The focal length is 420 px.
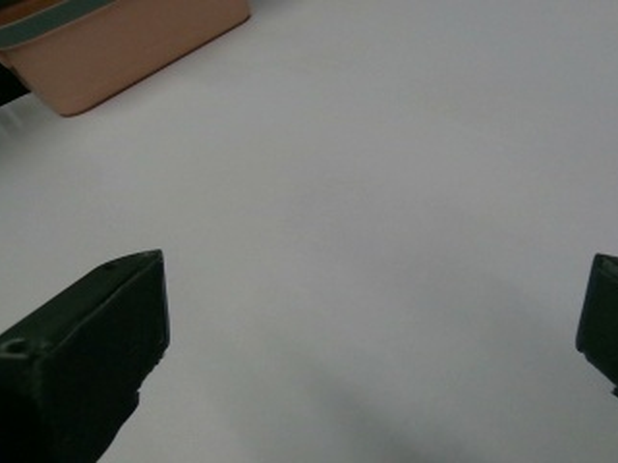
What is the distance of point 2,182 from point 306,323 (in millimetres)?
332

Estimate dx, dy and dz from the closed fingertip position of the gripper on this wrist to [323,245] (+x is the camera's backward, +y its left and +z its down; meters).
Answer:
(-0.107, 0.007, 0.001)

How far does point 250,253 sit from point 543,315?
144mm

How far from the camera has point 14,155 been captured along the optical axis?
1.337 feet

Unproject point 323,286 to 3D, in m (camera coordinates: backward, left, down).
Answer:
(-0.200, -0.007, 0.026)

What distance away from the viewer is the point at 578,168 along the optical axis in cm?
20.3

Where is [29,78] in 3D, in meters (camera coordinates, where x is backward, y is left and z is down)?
(-0.397, 0.256, -0.141)

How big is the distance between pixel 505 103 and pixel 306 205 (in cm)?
14.1

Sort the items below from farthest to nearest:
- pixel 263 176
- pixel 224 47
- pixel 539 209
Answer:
pixel 224 47 → pixel 263 176 → pixel 539 209

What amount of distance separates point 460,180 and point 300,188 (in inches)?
3.67

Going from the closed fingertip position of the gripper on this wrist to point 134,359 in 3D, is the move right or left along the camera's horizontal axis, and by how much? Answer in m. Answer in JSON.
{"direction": "left", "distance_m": 0.047}

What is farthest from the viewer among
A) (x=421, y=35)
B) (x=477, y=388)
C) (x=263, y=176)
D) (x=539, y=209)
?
(x=421, y=35)

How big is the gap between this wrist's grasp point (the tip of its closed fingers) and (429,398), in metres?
0.07

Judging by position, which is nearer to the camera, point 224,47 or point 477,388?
point 477,388

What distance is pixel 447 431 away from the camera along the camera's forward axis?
141mm

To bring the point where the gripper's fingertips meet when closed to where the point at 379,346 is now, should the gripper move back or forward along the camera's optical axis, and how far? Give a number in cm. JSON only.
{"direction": "forward", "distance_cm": 5.9}

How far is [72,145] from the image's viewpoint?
38.8 cm

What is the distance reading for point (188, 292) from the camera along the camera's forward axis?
22.3 cm

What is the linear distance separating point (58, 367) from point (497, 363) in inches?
5.58

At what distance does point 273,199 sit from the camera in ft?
0.84

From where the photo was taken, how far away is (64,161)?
1.219 feet

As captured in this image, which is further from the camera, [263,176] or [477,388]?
[263,176]

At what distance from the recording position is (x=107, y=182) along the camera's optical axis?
326 millimetres

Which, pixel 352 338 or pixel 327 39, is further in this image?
pixel 327 39

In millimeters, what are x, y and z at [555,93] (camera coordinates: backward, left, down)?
(-249, -152, -85)

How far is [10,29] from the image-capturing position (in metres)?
0.36

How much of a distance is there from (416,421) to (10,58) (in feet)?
1.45
